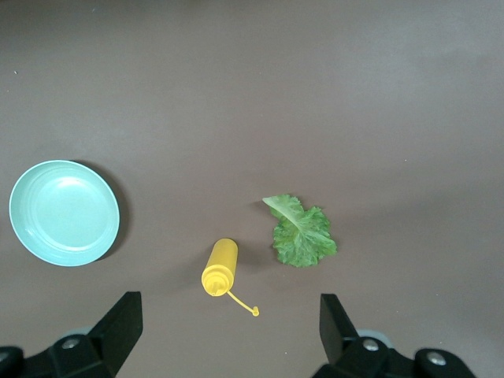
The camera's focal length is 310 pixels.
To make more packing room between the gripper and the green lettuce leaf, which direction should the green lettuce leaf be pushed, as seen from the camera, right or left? right
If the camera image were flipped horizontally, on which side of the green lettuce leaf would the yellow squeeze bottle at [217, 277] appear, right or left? right
